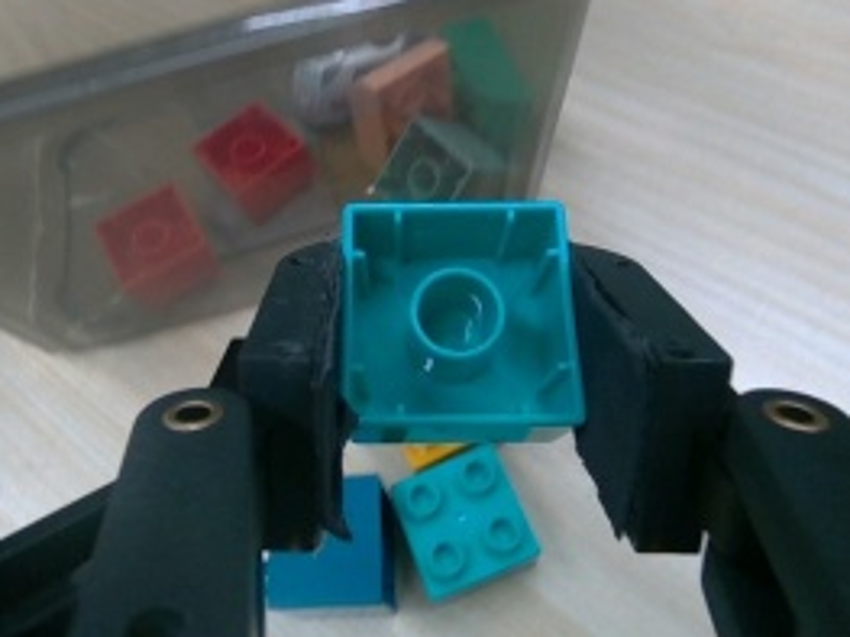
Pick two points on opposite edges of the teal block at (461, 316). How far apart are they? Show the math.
True size: about 3.1 cm
Opposite edges: (459, 206), (464, 442)
Size in pixels = sqrt((464 - 459)^2 + (442 - 206)^2) = 236 px
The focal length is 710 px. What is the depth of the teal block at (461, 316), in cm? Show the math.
Depth = focal length * true size / size in pixels = 710 * 3.1 / 236 = 9.3 cm
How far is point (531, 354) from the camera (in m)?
0.095
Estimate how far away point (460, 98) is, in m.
0.177
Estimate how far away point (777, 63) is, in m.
0.284
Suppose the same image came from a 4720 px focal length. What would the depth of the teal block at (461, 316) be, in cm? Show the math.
Depth = focal length * true size / size in pixels = 4720 * 3.1 / 236 = 62.0 cm
